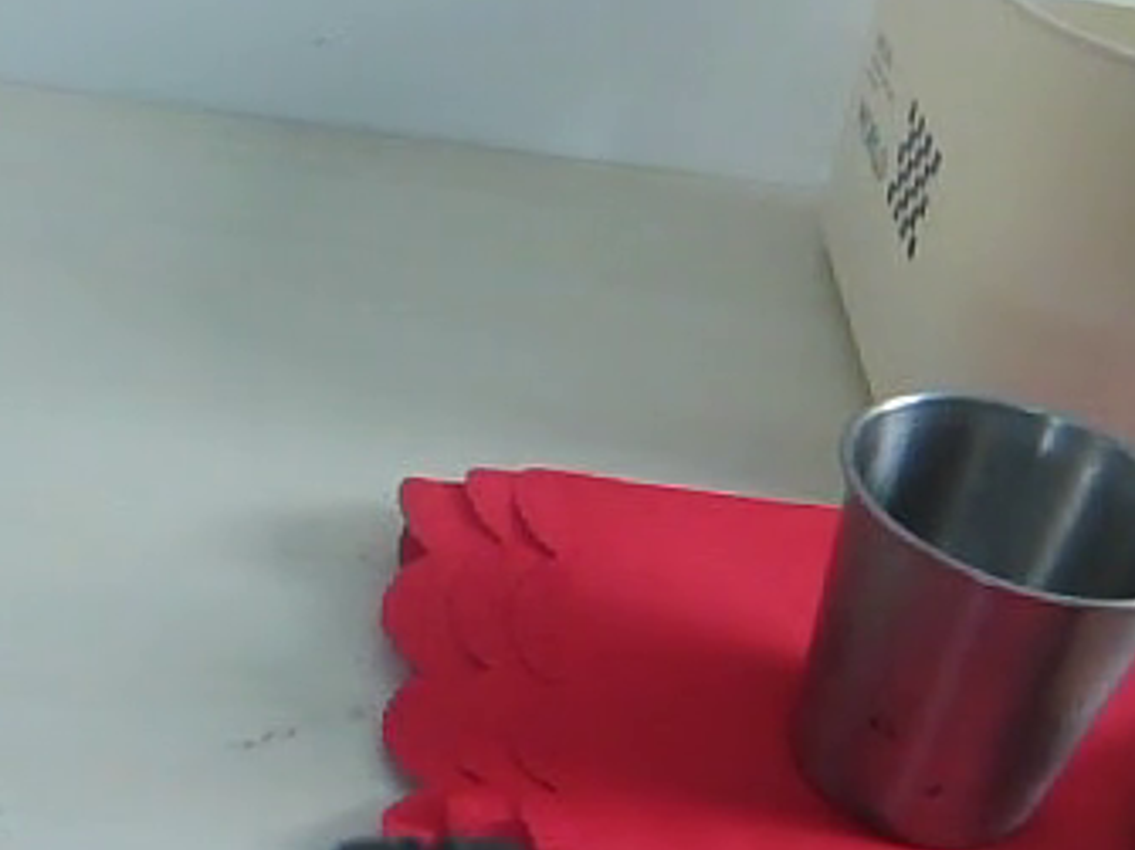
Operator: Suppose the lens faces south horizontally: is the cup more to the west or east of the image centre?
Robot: west
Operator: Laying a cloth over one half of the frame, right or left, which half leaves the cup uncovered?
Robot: left
